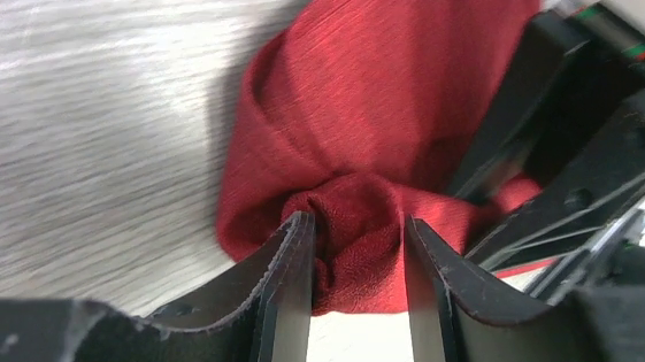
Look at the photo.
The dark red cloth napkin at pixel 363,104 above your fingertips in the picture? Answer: yes
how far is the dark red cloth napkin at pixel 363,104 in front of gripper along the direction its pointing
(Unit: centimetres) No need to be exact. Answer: 5 centimetres
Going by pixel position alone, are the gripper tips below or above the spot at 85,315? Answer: above
